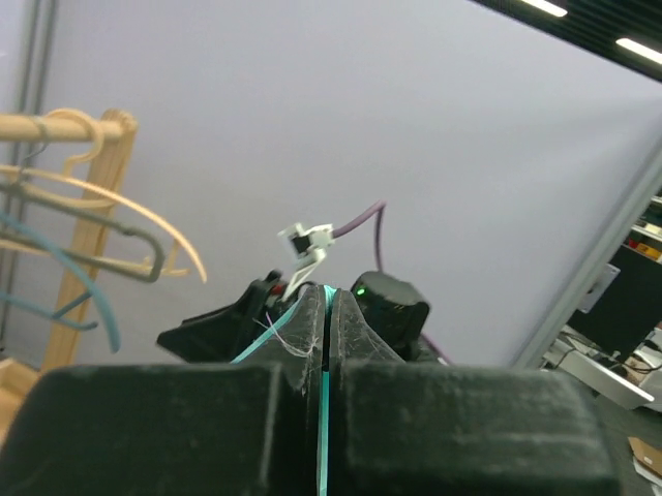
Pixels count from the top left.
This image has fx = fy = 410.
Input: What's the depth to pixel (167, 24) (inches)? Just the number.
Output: 26.3
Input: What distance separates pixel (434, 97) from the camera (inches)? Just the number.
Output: 26.3
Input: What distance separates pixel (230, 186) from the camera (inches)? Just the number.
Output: 29.1
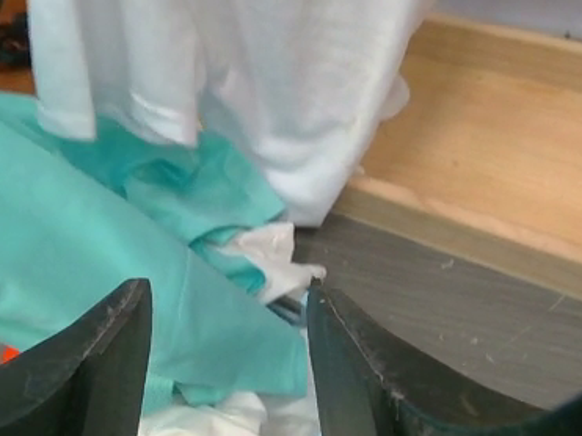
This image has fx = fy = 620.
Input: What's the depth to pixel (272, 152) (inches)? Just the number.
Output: 20.2
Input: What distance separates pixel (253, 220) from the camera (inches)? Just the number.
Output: 19.8
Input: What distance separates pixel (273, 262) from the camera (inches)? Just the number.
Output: 18.8
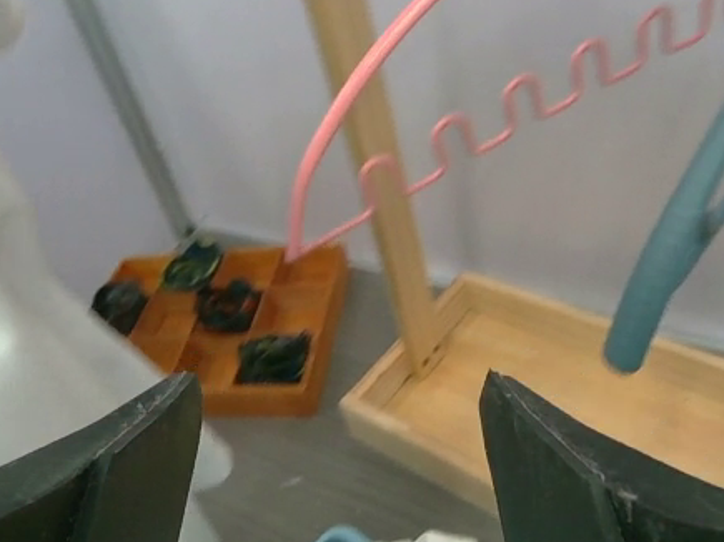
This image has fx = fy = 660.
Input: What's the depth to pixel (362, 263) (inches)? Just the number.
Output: 36.7
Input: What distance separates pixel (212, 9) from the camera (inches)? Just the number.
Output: 31.4
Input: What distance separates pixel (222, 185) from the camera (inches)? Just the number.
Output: 39.8
